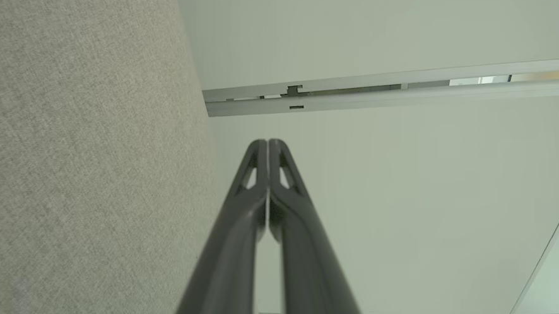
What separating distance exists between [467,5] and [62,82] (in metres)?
0.716

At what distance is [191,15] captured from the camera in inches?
24.76

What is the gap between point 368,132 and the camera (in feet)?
2.587

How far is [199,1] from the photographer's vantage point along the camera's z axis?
0.611 metres

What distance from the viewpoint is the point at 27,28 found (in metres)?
0.152

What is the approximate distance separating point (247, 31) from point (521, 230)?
0.968 meters

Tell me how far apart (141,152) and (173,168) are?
0.059m

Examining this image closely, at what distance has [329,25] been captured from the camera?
0.629 m

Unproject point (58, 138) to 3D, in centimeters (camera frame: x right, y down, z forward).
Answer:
(-13.2, -1.1, 17.4)

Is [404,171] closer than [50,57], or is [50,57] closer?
[50,57]

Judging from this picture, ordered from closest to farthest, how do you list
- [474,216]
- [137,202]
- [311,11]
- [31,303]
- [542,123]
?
[31,303] < [137,202] < [311,11] < [542,123] < [474,216]

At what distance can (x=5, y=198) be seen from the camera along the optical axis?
0.144m

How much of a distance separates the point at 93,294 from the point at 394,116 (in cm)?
71.3

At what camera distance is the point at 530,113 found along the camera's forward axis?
2.433ft

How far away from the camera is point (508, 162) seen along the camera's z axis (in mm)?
818

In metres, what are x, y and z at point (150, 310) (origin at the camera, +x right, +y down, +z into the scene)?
(-0.111, 0.133, 0.267)

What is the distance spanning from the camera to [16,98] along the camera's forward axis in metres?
0.147

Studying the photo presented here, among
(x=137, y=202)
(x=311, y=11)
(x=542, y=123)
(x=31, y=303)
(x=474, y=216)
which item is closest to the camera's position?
(x=31, y=303)

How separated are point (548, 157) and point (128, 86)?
0.988 meters

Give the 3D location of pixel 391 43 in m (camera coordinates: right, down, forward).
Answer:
(0.239, -0.242, 0.649)

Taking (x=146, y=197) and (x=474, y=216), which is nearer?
(x=146, y=197)

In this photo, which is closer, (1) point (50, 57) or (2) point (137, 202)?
(1) point (50, 57)
